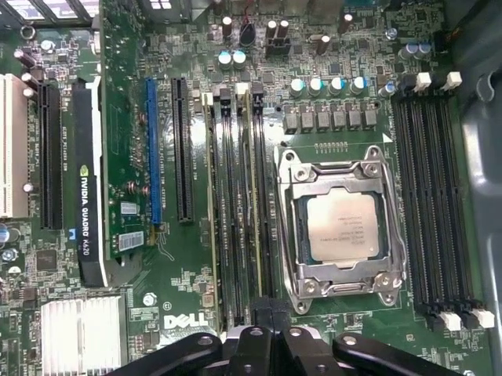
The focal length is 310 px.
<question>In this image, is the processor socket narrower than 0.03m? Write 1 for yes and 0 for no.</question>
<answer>0</answer>
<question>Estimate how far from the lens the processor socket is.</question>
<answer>0.191m.</answer>
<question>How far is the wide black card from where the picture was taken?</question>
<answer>0.125m.</answer>
